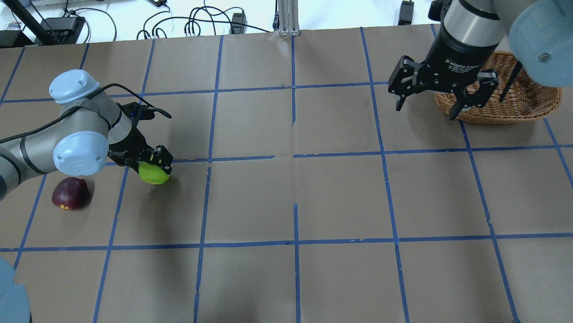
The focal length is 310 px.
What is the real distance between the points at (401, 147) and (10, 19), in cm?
160.1
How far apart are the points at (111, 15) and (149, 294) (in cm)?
113.3
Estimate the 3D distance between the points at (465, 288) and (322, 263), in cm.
33.1
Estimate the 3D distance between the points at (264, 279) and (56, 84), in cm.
58.4
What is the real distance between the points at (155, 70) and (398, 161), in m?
0.824
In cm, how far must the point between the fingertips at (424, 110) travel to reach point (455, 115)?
5.0
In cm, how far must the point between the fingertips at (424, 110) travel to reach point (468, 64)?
14.9
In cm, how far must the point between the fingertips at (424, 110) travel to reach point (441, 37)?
16.3
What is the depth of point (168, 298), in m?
0.746
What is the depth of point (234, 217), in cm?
82.5
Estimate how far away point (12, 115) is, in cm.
99.6
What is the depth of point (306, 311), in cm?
71.8
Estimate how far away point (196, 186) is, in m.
0.865
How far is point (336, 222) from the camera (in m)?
0.803
